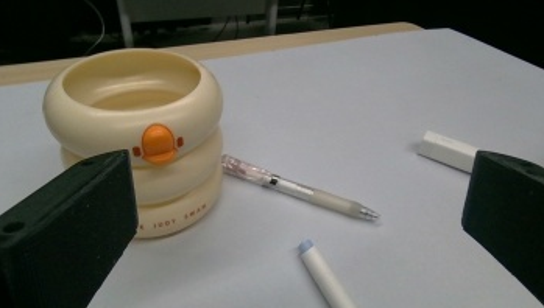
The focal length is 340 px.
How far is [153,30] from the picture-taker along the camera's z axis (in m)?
1.905

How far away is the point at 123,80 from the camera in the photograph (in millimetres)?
237

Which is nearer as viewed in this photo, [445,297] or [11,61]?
[445,297]

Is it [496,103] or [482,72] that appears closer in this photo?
[496,103]

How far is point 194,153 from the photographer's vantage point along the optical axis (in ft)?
0.661

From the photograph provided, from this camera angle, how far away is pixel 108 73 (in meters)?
0.231

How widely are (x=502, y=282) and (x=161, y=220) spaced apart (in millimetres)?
234

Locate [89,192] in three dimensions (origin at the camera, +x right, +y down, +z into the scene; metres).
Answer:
(-0.037, 0.008, 0.069)

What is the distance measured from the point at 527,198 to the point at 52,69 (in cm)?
49.9

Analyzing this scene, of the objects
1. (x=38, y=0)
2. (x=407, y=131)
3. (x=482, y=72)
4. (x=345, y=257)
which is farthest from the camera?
(x=38, y=0)

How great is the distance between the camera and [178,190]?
20.6cm

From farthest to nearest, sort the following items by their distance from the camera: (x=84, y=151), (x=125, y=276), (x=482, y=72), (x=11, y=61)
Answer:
1. (x=11, y=61)
2. (x=482, y=72)
3. (x=125, y=276)
4. (x=84, y=151)

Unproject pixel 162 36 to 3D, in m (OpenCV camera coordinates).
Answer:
(-0.615, -0.665, 1.917)

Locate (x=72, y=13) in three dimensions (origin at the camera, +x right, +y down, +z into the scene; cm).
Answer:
(-85.2, -60.3, 144.8)

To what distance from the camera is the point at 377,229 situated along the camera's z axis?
0.829 ft

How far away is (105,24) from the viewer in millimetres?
1510

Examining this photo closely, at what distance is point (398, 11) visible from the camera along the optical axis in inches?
41.91

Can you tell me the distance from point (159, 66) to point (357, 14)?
1.199 m

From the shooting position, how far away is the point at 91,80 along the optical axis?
224 millimetres

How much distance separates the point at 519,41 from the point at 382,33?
35.8 cm

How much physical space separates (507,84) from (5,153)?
607 mm

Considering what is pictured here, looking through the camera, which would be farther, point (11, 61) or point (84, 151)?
point (11, 61)

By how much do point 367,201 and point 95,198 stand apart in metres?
0.236
